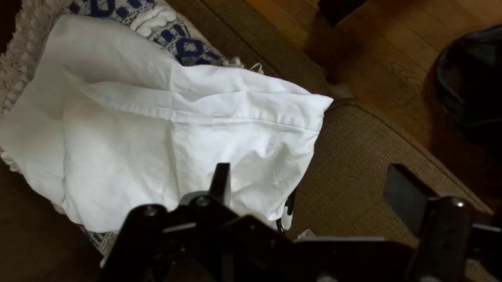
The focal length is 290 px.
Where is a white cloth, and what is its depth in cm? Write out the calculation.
Location: (129, 156)
Edges: (19, 97), (292, 191)
Size in pixels = √((292 - 19)² + (191 - 97)²) = 289 px
Physical size ≈ 33.4 cm
Depth = focal length · physical size / size in pixels = 290 · 33.4 / 289 = 33.5 cm
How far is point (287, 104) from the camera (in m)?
0.289
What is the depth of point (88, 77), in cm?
32.9
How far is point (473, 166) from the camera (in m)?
0.755
